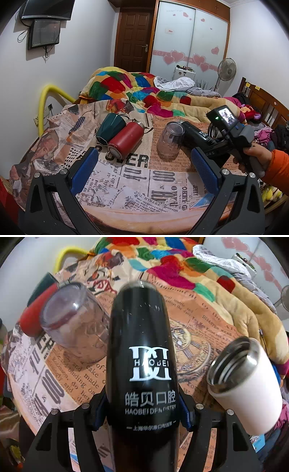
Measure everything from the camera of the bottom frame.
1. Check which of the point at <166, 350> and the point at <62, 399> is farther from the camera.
The point at <62, 399>.
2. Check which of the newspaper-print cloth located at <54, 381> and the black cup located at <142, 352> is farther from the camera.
The newspaper-print cloth.
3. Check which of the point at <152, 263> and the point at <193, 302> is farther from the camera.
The point at <152, 263>.
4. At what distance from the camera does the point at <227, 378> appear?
9 centimetres.
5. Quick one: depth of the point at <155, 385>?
7 centimetres.
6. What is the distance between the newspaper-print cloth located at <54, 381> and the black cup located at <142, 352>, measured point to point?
17 centimetres.
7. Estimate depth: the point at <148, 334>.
9 centimetres.
